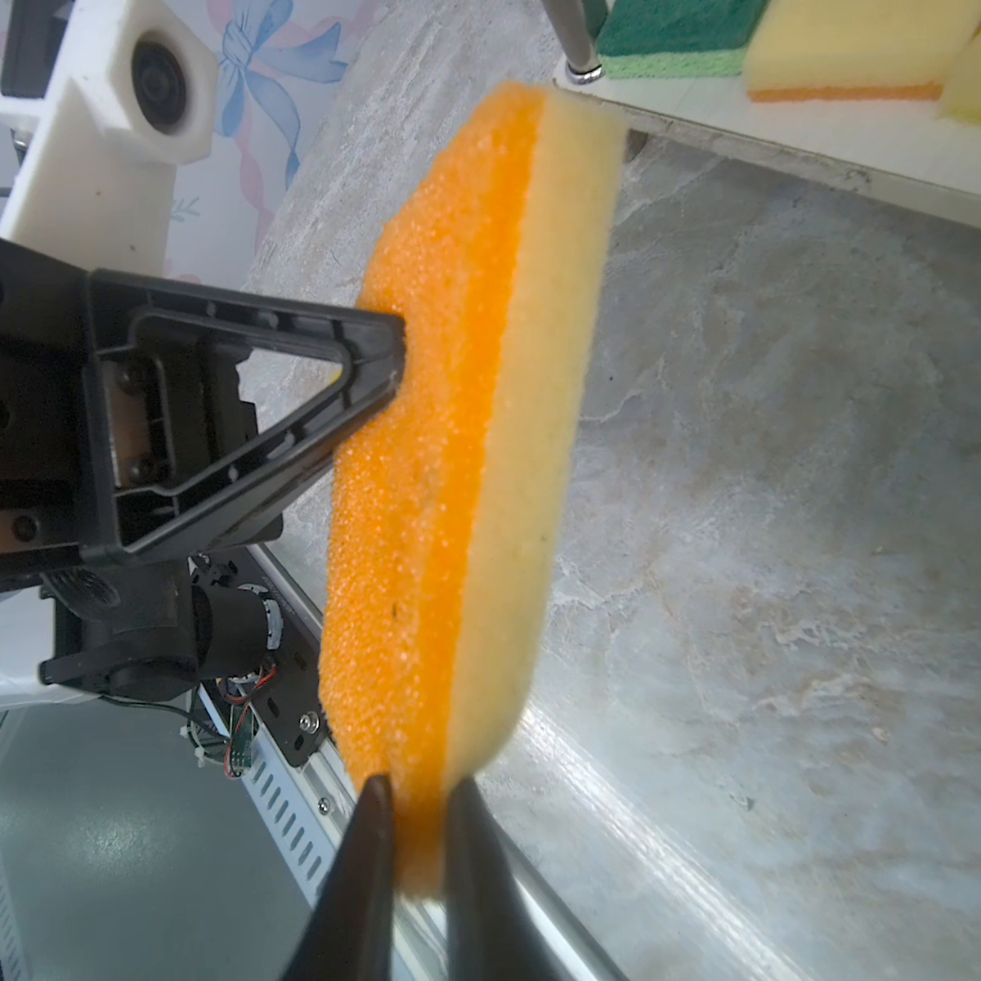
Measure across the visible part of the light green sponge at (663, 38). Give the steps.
Actual size ≈ 6.9 cm
Edges: (598, 38), (750, 38)
Apparent size = 750 − 598 = 152 px
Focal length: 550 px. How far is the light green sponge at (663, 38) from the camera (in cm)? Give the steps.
Distance from the camera = focal length × actual size ÷ apparent size = 550 × 6.9 ÷ 152 = 25.0 cm
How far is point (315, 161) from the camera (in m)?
0.53
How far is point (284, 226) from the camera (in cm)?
53.5
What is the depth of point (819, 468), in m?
0.25
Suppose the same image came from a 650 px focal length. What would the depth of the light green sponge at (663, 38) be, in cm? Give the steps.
Distance from the camera = focal length × actual size ÷ apparent size = 650 × 6.9 ÷ 152 = 29.5 cm
